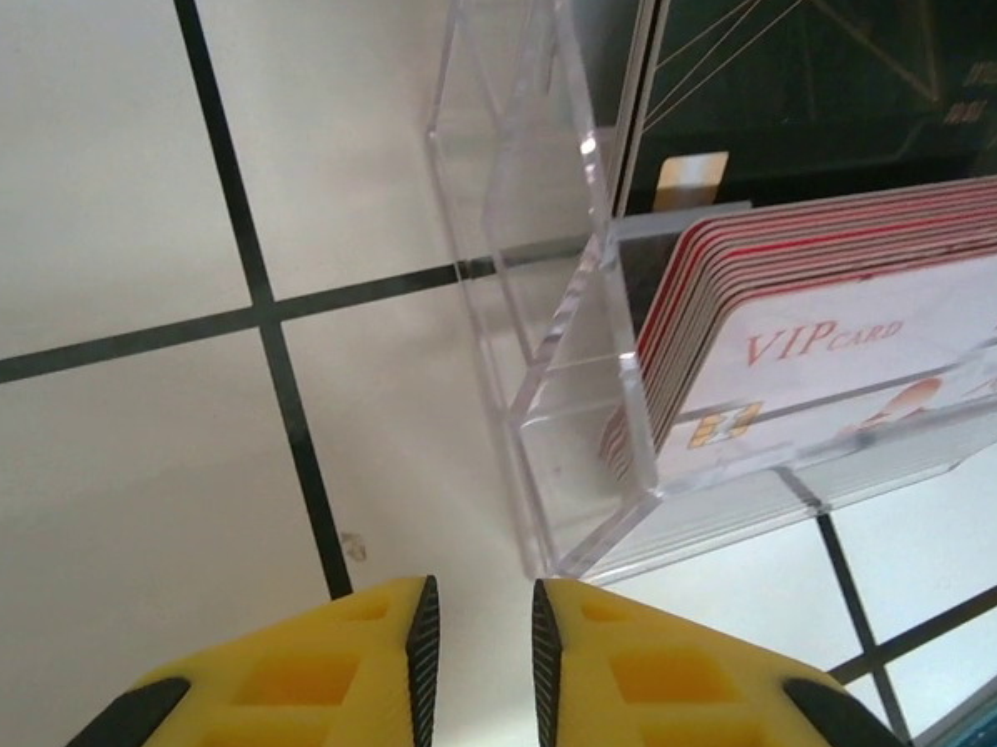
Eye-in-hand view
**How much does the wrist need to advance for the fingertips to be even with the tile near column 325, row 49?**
Roughly 8.0 cm.

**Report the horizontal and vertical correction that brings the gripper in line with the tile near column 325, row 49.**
Left by 3.3 cm and up by 7.1 cm.

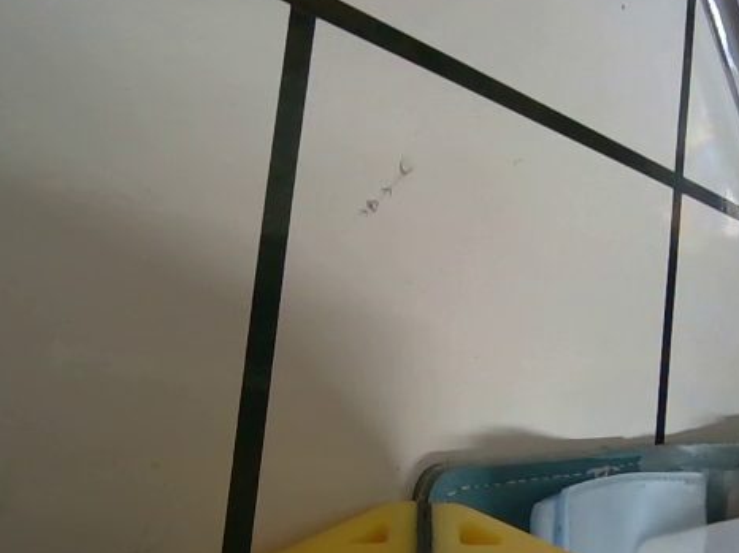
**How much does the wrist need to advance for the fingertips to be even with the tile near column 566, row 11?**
Roughly 6.5 cm.

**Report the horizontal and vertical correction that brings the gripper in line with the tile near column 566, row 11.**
Right by 2.8 cm and up by 7.0 cm.

